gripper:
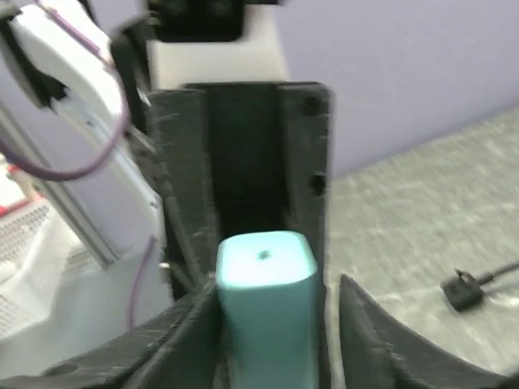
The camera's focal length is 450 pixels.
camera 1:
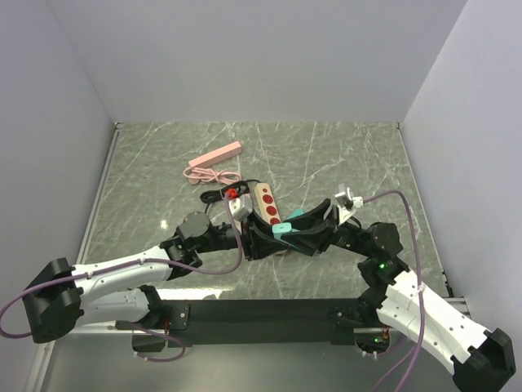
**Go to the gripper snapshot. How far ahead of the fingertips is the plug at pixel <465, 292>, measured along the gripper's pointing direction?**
Roughly 17.0cm.

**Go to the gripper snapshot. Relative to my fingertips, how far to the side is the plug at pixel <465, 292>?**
Right 18.3cm.

